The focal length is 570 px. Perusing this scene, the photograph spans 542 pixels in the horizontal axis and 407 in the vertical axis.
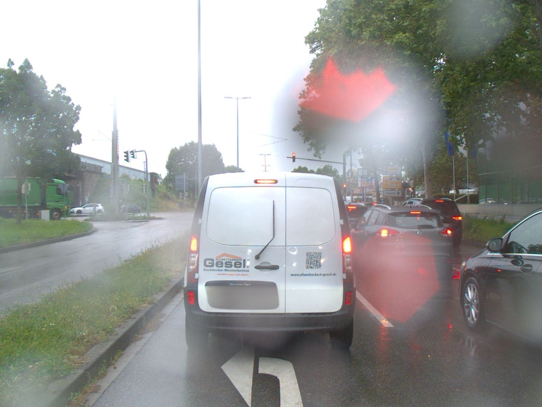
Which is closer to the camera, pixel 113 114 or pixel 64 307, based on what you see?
pixel 64 307

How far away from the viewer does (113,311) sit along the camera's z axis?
276 inches

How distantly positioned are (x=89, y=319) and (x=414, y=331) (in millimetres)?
7144

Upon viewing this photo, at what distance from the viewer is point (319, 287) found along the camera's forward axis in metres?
5.44

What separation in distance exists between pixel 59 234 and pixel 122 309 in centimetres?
2184

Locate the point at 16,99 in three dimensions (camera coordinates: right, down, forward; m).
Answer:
(-13.70, -5.32, 30.83)

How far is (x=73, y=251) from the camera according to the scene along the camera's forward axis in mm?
19808

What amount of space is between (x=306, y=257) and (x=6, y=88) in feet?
96.4

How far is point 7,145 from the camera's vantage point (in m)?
35.2

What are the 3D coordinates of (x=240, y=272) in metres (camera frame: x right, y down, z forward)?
(-0.29, 0.63, 5.44)

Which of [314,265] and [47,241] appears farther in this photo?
[47,241]

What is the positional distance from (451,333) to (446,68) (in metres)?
9.13

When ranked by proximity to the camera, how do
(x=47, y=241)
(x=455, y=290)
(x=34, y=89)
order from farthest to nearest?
(x=34, y=89), (x=47, y=241), (x=455, y=290)

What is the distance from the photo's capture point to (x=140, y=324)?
5930 mm

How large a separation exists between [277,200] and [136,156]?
5481 centimetres

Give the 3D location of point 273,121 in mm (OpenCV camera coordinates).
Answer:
(27, -741, 5406)

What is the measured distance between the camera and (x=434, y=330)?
11112 millimetres

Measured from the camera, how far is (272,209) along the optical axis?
18.0 ft

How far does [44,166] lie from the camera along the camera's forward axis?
1222 inches

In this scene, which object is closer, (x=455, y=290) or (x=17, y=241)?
(x=455, y=290)

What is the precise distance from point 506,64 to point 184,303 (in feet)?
50.8

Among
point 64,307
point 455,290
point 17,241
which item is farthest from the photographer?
point 17,241

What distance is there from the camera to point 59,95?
3167cm
